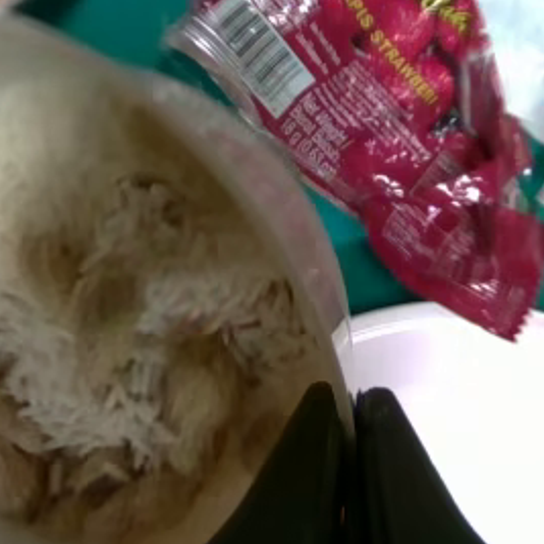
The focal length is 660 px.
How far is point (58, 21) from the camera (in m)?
0.190
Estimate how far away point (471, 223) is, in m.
0.184
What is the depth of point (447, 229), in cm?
18.8
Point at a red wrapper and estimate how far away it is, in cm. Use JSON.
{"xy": [333, 29], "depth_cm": 17.7}
